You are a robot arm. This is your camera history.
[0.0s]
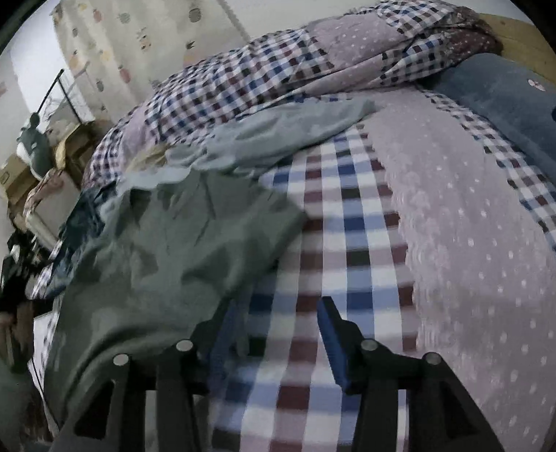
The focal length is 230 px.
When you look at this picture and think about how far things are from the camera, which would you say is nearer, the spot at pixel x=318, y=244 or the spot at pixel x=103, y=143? spot at pixel x=318, y=244
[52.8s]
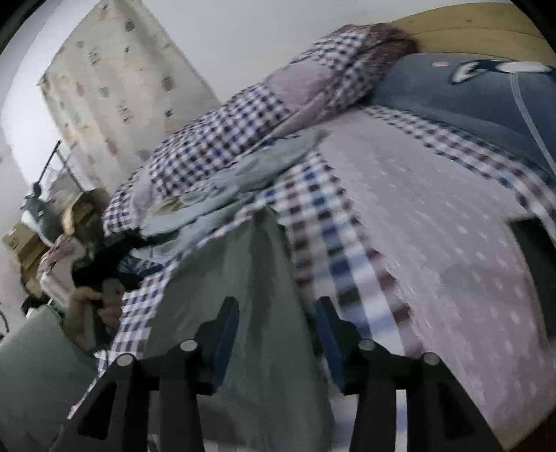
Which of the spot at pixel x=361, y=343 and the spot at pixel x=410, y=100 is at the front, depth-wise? spot at pixel x=361, y=343
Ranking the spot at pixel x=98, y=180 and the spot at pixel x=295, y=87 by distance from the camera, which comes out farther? spot at pixel x=98, y=180
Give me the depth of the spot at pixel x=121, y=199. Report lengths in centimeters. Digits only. 98.7
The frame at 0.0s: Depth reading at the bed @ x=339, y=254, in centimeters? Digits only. 22.9
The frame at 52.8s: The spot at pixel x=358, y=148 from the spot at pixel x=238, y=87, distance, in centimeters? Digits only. 94.4
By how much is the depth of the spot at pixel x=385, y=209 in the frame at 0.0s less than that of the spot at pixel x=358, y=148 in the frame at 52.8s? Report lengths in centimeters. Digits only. 27.1
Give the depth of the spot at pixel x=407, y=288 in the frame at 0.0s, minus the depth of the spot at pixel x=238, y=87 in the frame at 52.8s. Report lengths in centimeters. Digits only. -92.8
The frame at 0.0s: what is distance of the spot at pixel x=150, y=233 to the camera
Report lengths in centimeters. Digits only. 32.2
